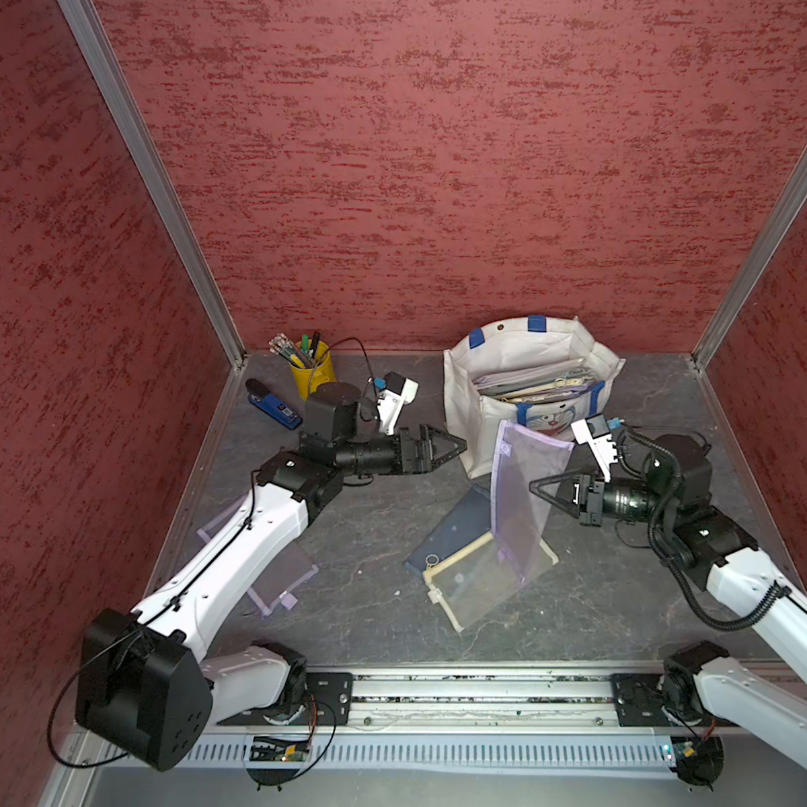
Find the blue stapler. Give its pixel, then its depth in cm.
(259, 395), 109.1 cm
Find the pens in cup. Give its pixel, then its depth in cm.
(301, 354), 105.0 cm
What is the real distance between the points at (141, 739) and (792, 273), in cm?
120.7
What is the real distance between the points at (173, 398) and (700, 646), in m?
1.032
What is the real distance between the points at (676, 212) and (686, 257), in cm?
12.6
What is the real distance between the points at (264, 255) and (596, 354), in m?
0.724
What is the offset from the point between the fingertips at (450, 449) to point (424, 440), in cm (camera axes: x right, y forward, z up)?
-3.5, -9.2, 2.1
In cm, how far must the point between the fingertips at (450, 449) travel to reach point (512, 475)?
10.2
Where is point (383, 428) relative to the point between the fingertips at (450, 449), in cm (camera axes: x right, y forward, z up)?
-9.4, -4.8, 3.4
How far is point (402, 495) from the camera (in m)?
0.982
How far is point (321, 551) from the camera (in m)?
0.916
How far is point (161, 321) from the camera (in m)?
0.945
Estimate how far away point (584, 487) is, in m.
0.659
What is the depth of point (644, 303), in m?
1.145
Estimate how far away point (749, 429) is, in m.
1.091
